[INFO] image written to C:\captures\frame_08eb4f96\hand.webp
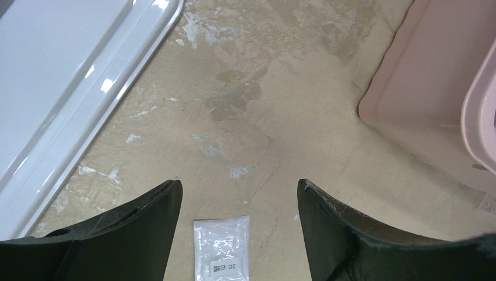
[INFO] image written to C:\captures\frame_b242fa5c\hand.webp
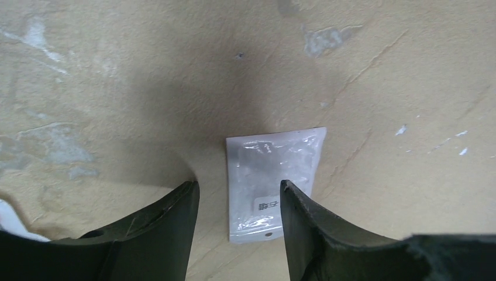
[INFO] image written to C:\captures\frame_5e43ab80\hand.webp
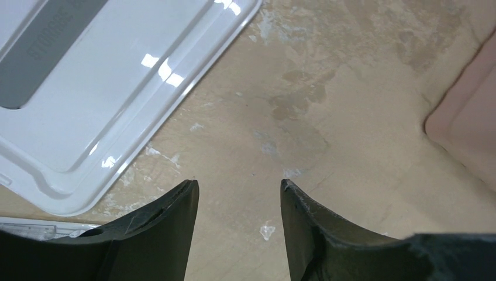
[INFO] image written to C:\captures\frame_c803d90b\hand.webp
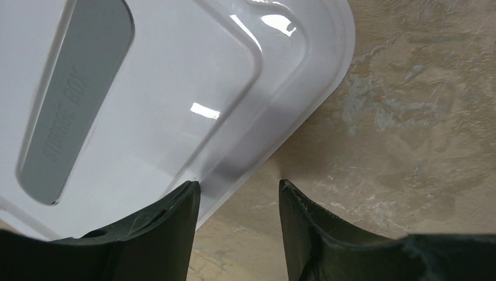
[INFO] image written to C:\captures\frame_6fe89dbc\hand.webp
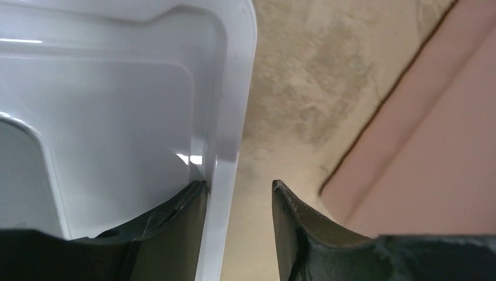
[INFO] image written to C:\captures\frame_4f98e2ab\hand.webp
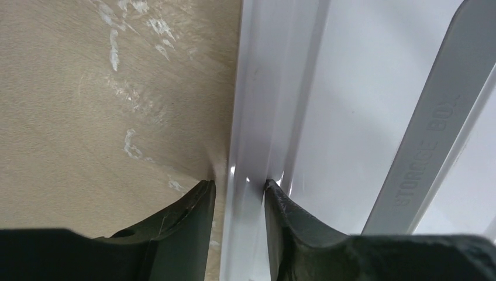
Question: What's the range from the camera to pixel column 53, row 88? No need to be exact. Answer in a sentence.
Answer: The depth is 12 cm.

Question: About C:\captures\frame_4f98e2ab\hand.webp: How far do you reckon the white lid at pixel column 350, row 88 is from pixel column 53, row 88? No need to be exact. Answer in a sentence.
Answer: That's roughly 15 cm.

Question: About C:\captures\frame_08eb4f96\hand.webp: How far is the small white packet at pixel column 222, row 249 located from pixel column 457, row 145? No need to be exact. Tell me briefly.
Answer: Roughly 23 cm in a straight line.

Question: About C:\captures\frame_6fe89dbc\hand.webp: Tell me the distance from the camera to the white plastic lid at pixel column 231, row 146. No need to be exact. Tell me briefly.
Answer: 16 cm, roughly.

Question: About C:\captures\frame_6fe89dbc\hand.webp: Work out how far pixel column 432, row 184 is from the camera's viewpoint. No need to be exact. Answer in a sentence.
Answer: Its depth is about 16 cm.

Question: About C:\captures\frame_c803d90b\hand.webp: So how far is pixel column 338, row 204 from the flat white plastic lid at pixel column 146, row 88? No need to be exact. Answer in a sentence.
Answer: I get 13 cm.

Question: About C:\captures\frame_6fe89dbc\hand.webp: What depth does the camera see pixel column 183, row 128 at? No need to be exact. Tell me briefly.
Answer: 14 cm from the camera.

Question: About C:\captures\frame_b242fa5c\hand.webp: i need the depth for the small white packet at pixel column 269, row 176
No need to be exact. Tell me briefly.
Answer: About 16 cm.

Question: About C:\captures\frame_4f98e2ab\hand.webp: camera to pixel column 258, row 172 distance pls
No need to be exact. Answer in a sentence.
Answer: The depth is 15 cm.

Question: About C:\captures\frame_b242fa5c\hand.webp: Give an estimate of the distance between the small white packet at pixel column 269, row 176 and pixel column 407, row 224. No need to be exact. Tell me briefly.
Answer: About 17 cm.

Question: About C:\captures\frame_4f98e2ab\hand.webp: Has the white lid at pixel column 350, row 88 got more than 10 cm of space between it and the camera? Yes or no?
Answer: Yes

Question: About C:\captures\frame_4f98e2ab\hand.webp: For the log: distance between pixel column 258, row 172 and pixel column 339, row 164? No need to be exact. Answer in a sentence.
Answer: It's about 5 cm.

